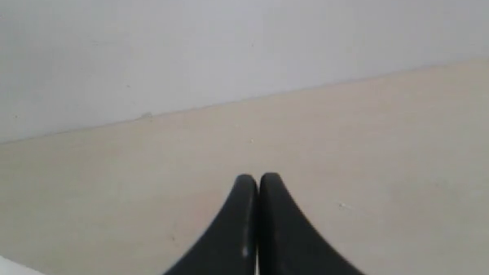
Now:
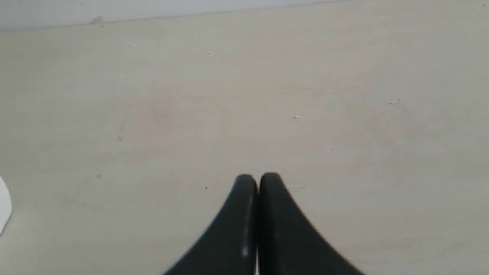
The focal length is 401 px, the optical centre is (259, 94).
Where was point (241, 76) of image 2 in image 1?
[284, 167]
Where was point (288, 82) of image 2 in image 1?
[330, 171]
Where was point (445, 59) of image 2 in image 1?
[487, 137]
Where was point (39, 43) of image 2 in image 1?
[96, 145]
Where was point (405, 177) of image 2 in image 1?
out of view
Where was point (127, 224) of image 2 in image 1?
out of view
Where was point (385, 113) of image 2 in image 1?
[432, 202]
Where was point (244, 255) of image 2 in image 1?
on the gripper
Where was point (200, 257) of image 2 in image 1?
on the gripper
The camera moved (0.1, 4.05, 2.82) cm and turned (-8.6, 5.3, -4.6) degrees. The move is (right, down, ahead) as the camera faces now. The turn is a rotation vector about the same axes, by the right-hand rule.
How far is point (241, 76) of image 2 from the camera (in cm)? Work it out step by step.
In image 1: (284, 167)
Lens distortion: small
With the camera's turn undone = (284, 167) rotated by (8.6, -5.3, 4.6) degrees = (243, 106)
Disparity in y = 106 - 76 = 30 px
Pixels from centre = 106 - 94 = 12 px
Depth = (focal length · move down - pixels from centre · move ahead) / disparity = (401 · 4.05 - 12 · 2.82) / 30 = (1624.05 - 33.84) / 30 = 1590.21 / 30 = 53.0 cm
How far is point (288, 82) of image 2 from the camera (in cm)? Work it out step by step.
In image 1: (330, 171)
Lens distortion: small
With the camera's turn undone = (330, 171) rotated by (8.6, -5.3, 4.6) degrees = (287, 113)
Disparity in y = 113 - 82 = 31 px
Pixels from centre = 113 - 94 = 19 px
Depth = (focal length · move down - pixels from centre · move ahead) / disparity = (401 · 4.05 - 19 · 2.82) / 31 = (1624.05 - 53.58) / 31 = 1570.47 / 31 = 50.7 cm
